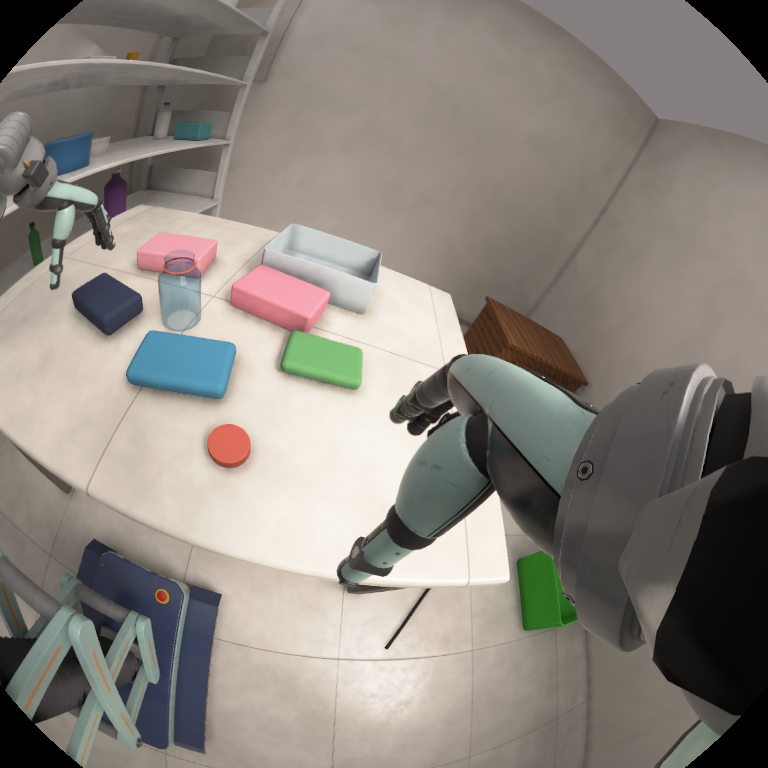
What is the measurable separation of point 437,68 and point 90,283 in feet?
7.886

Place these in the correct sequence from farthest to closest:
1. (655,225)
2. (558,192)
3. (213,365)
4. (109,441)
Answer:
(558,192)
(655,225)
(213,365)
(109,441)

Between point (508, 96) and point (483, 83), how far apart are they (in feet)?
0.691

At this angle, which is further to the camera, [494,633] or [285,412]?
[494,633]

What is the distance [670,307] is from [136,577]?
283.2cm

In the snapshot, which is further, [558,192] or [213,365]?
[558,192]

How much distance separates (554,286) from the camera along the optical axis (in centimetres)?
237.3

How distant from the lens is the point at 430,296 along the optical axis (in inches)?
39.70

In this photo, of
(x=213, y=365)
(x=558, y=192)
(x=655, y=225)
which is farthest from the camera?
(x=558, y=192)

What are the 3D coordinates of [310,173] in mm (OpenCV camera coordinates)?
(-575, -1647, 1842)

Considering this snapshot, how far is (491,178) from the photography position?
1.805 meters

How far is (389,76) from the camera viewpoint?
1.265 metres

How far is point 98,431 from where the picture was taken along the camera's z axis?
297mm

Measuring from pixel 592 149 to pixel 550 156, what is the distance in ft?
1.448

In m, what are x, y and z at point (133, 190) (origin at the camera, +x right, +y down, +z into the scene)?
(-2.466, -1.905, 1.679)

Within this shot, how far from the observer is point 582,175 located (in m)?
1.622

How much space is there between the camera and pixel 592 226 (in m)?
1.930

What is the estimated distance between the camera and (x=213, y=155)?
5.340 feet

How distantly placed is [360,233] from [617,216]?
88.59 inches

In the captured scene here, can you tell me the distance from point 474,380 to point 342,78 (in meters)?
2.507

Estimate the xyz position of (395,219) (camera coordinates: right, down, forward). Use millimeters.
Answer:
(93, -1332, 2126)

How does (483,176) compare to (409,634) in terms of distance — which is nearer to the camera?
(409,634)

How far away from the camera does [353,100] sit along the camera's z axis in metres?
1.414
